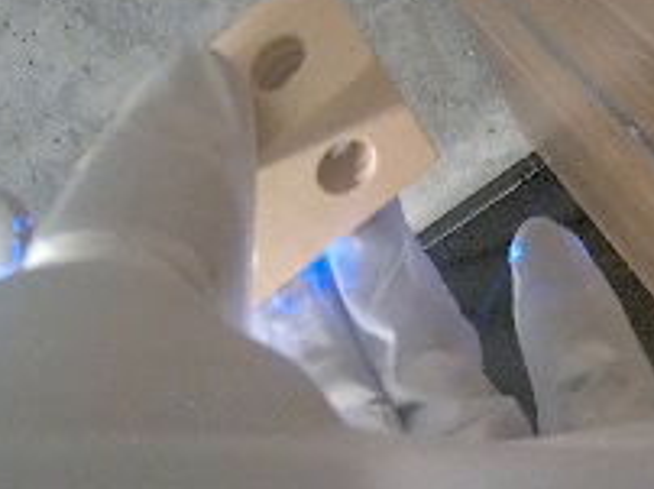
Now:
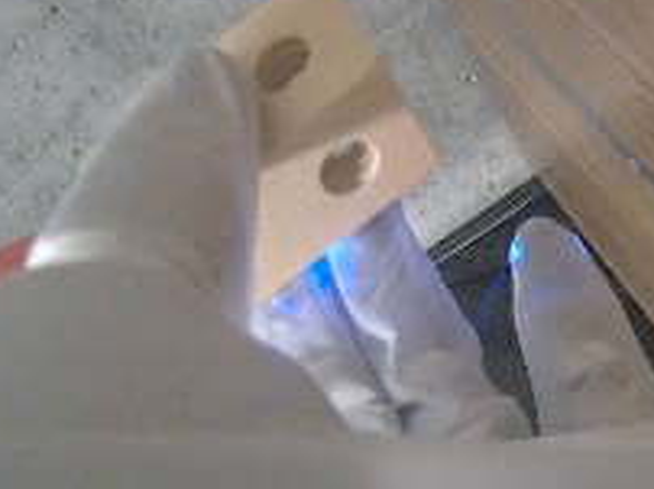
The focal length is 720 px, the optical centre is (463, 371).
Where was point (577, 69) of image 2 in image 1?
[576, 37]
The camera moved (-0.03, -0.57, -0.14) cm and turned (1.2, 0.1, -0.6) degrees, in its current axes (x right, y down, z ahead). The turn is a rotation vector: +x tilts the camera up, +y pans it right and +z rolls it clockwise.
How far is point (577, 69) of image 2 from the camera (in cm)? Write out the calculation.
Same point in image 1: (576, 37)
Lens distortion: small, but non-square pixels can throw off triangulation
Depth ≈ 43.5 cm
